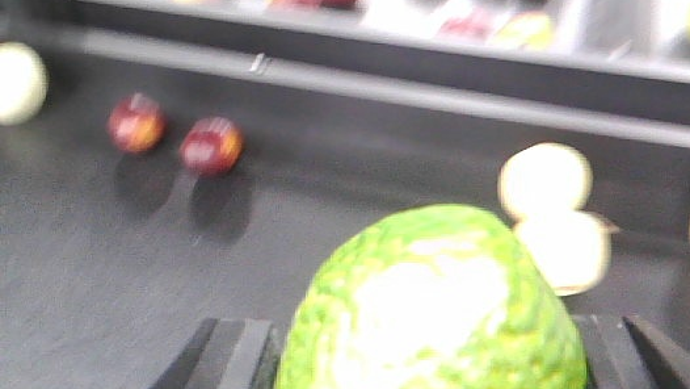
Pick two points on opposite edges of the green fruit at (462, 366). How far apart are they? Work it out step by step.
Real span ≈ 5.2 cm
Endpoints: (281, 366), (584, 366)
Span in the image = 584 - 281 = 303 px
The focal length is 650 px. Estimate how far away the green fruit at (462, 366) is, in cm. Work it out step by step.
Distance = focal length × real span / span in the image = 650 × 5.2 / 303 = 11.2 cm
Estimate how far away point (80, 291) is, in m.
0.646
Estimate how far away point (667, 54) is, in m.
0.932
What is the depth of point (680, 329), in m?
0.607
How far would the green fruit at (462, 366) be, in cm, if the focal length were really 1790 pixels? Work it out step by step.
Distance = focal length × real span / span in the image = 1790 × 5.2 / 303 = 30.7 cm
